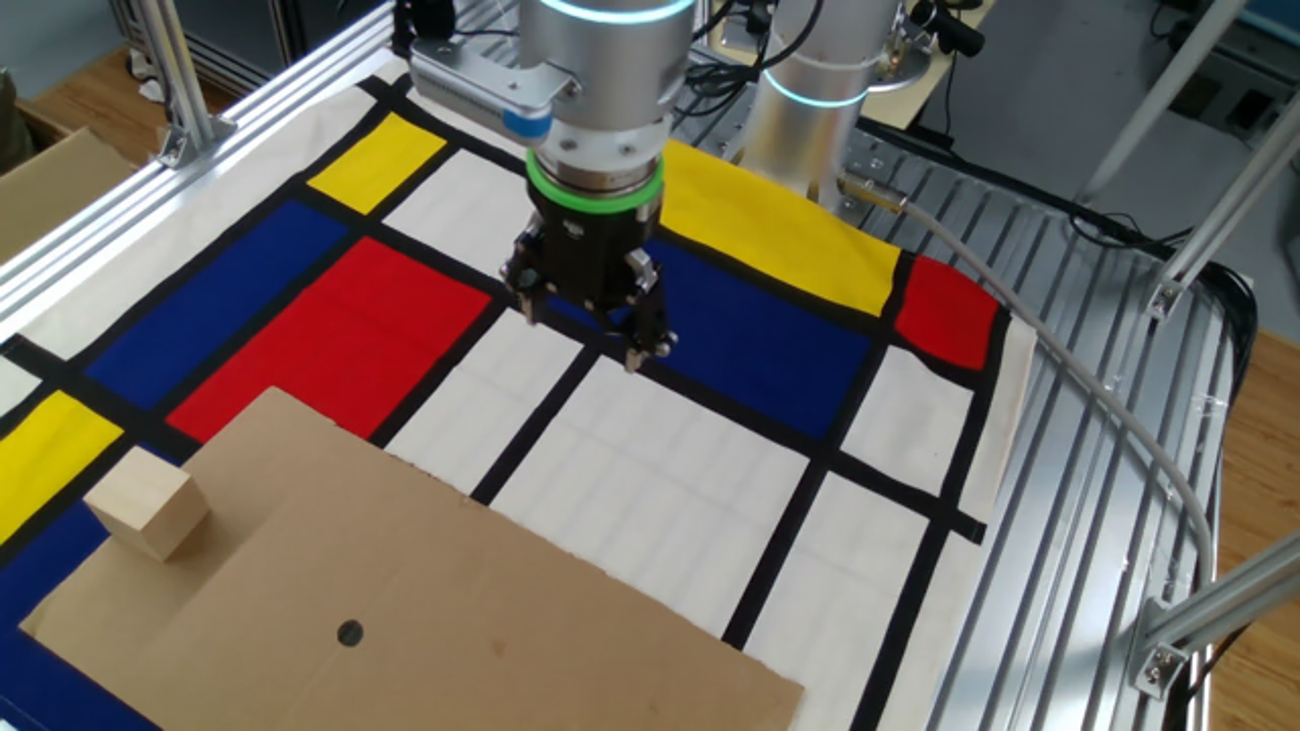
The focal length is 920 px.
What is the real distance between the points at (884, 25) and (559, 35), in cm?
58.3
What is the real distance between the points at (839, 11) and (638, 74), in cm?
51.3
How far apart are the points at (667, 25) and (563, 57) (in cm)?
5.8
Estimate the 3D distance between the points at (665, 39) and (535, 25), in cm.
7.0
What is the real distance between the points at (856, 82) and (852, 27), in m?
0.073
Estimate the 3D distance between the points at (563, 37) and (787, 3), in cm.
56.5
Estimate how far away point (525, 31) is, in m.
0.507
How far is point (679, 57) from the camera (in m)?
0.520
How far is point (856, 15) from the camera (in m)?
0.933
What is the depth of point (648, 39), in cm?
48.9
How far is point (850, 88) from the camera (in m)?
1.007
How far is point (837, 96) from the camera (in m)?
1.012
